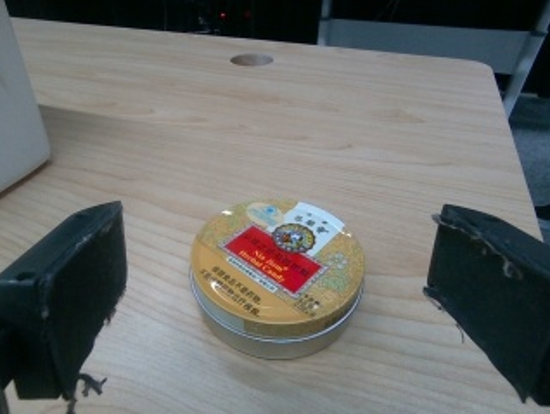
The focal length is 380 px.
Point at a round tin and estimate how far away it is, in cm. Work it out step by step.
Position in the image: (277, 267)
Edge pixels: (191, 279), (362, 279)
Size in pixels = 362 − 191 = 171 px
True size ≈ 6.5 cm
Depth = focal length × true size ÷ size in pixels = 380 × 6.5 ÷ 171 = 14.4 cm
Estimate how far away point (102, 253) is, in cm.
7.9
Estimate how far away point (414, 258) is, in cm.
18.3
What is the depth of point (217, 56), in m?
0.445
